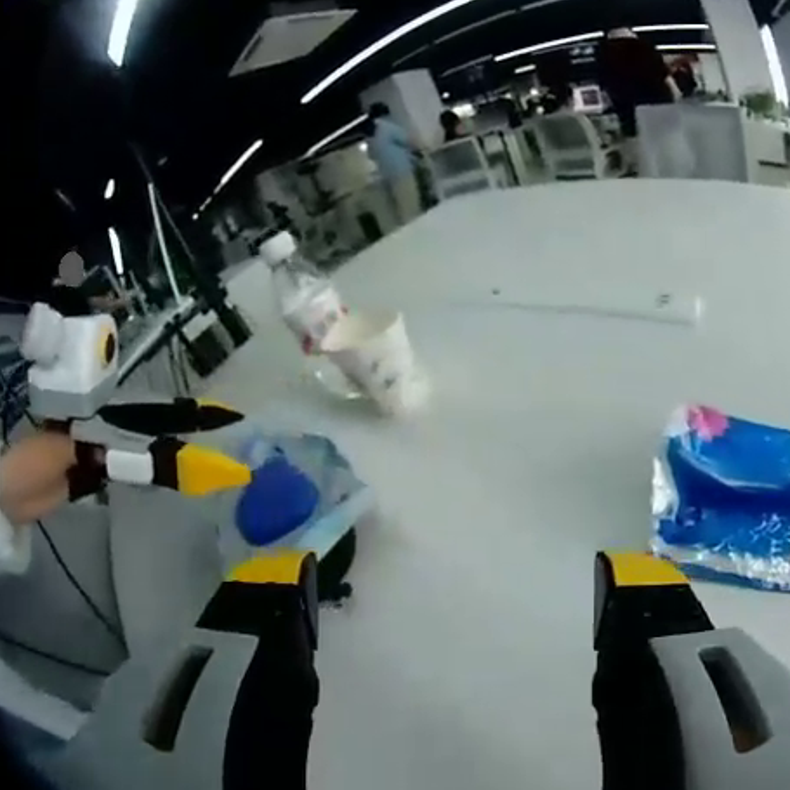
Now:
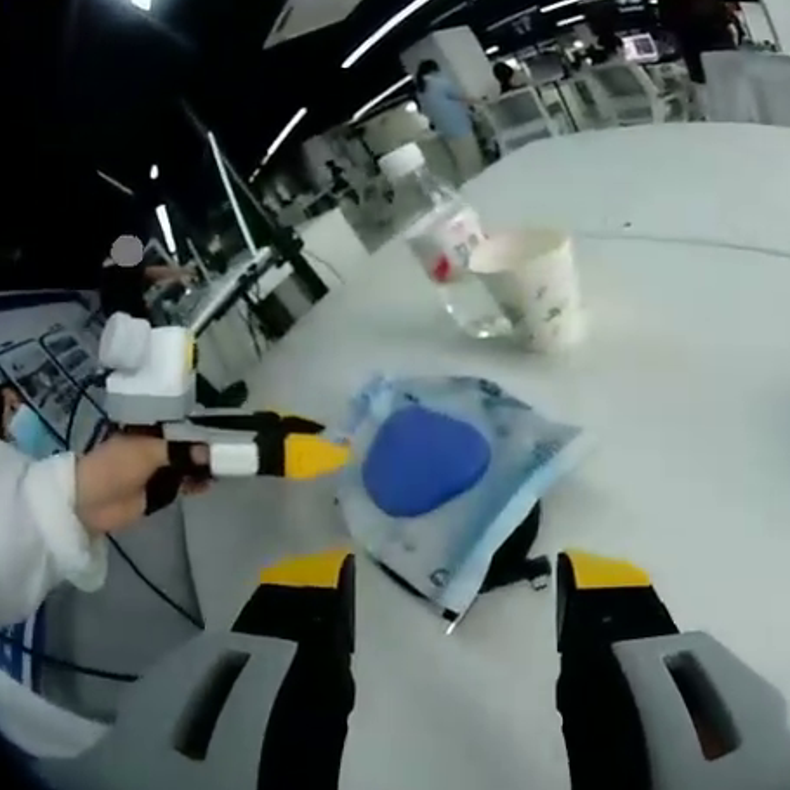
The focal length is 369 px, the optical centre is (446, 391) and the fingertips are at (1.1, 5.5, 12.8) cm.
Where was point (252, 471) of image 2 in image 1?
[147, 479]
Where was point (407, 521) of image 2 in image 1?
[256, 549]
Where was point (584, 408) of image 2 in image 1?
[401, 467]
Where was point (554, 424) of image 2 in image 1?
[357, 481]
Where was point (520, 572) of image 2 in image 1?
[330, 594]
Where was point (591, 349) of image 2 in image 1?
[424, 414]
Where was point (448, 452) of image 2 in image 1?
[286, 495]
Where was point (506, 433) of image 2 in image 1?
[328, 485]
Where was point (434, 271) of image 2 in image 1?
[303, 343]
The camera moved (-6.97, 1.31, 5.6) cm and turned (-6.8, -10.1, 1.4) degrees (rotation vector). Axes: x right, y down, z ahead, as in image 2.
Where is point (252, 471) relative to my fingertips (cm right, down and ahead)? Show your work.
Same point in image 1: (147, 479)
Lens distortion: too large to triangulate
Depth ≈ 22.9 cm
Right of the camera ≈ -13.6 cm
Down from the camera ≈ 5.6 cm
From the fingertips = (right, down, depth) − fingertips = (-13.6, 5.6, 22.9) − (1.1, 5.5, 12.8) = (-14.7, 0.1, 10.1) cm
Is that point where the fingertips would close? no
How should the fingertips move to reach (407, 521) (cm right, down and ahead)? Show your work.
Same point in image 1: (256, 549)
Lens distortion: too large to triangulate
Depth ≈ 19.4 cm
Right of the camera ≈ -2.2 cm
Down from the camera ≈ 7.2 cm
From the fingertips = (right, down, depth) − fingertips = (-2.2, 7.2, 19.4) − (1.1, 5.5, 12.8) = (-3.3, 1.7, 6.6) cm
Is that point where the fingertips would close? no
